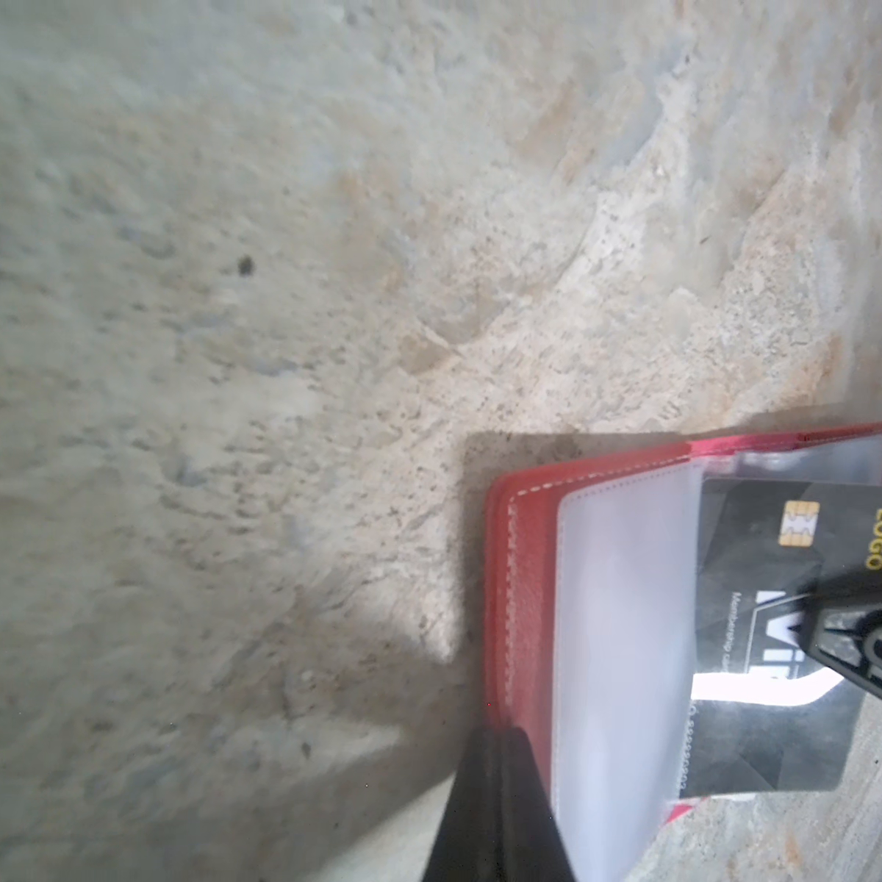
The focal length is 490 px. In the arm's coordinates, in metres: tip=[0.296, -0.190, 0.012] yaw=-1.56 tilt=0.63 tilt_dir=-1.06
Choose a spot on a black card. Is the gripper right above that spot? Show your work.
Black card: at (751, 550)
Going straight down, the gripper lands at: (482, 742)
Error right in the picture: about 0.077 m
Error up in the picture: about 0.024 m
Picture right, in the arm's axes = (cos(yaw), sin(yaw)) = (cos(-1.56), sin(-1.56)) = (0.011, -1.000)
Picture up, in the arm's axes = (-sin(yaw), cos(yaw)) = (1.000, 0.011)
Move = error right * picture right + error up * picture up = 0.077 * (0.011, -1.000) + 0.024 * (1.000, 0.011) = (0.025, -0.077) m
Target = tip + move = (0.296, -0.190) + (0.025, -0.077) = (0.321, -0.267) m
Distance to move = sqrt(0.025^2 + (-0.077)^2) = 0.081 m
Lined up (within 0.02 m)? 0.081 >= 0.02, so no
